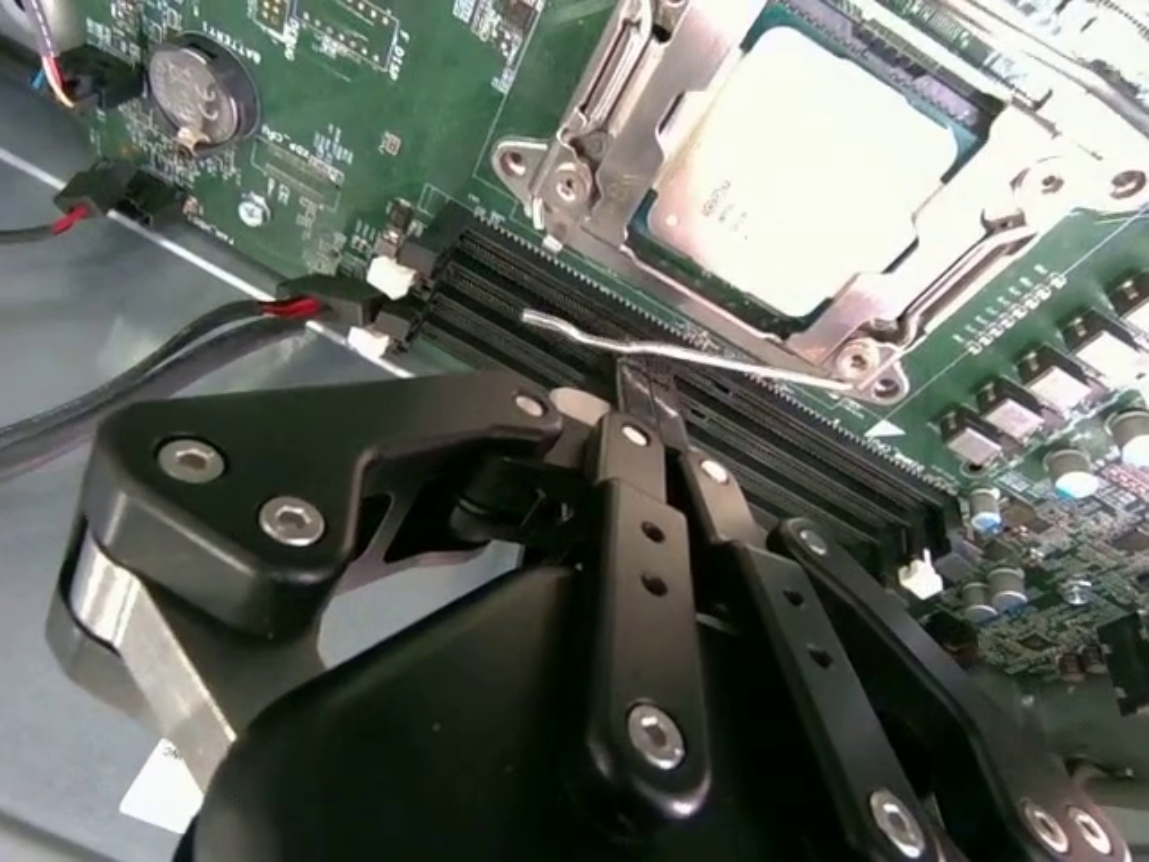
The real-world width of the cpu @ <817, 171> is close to 4.2 centimetres.
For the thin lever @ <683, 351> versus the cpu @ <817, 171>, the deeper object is the thin lever.
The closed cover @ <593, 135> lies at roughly 13.2 centimetres from the camera.
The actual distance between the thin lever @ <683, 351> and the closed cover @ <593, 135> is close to 5.2 centimetres.
